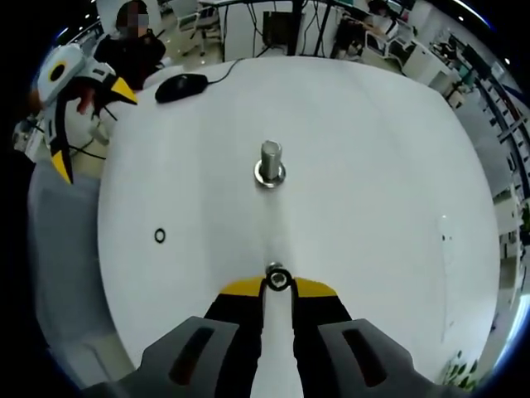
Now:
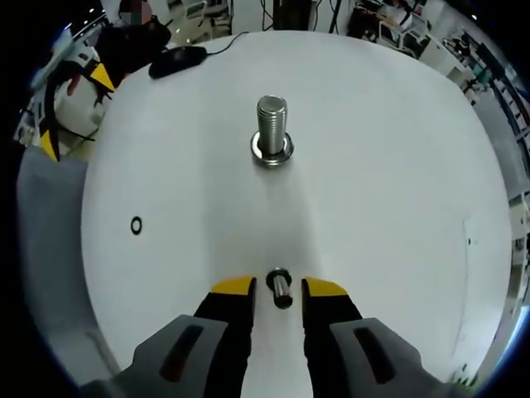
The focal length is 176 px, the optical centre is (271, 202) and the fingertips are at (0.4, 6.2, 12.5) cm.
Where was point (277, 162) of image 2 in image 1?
[273, 184]
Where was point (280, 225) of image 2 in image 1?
[276, 234]
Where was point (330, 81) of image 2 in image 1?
[315, 106]
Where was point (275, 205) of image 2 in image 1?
[273, 219]
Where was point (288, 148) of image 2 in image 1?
[282, 173]
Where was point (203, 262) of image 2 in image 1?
[213, 268]
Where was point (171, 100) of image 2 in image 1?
[179, 127]
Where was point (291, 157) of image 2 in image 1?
[285, 180]
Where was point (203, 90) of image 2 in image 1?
[206, 117]
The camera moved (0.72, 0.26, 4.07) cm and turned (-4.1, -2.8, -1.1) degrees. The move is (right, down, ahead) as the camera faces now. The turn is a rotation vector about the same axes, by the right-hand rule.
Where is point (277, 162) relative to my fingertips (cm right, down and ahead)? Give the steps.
In image 1: (273, 184)
Lens distortion: too large to triangulate
Estimated depth ≈ 14.3 cm
Right of the camera = (x − centre x) × depth / focal length = (277 − 271) × 14.3 / 176 = 0.5 cm
Down from the camera = (y − centre y) × depth / focal length = (162 − 202) × 14.3 / 176 = -3.2 cm
From the fingertips = (right, down, depth) − fingertips = (0.5, -3.2, 14.3) − (0.4, 6.2, 12.5) = (0.1, -9.4, 1.8) cm
Between the fingers? no
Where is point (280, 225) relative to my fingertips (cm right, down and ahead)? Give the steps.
In image 1: (276, 234)
Lens distortion: small
With the camera's turn undone = (276, 234) rotated by (4.1, 2.8, 1.1) degrees = (284, 221)
Disparity in x = 284 − 280 = 4 px, too small to triangulate
Estimated depth ≈ 14.5 cm
Right of the camera = (x − centre x) × depth / focal length = (280 − 271) × 14.5 / 176 = 0.7 cm
Down from the camera = (y − centre y) × depth / focal length = (225 − 202) × 14.5 / 176 = 1.9 cm
From the fingertips = (right, down, depth) − fingertips = (0.7, 1.9, 14.5) − (0.4, 6.2, 12.5) = (0.3, -4.3, 2.0) cm
Between the fingers? no
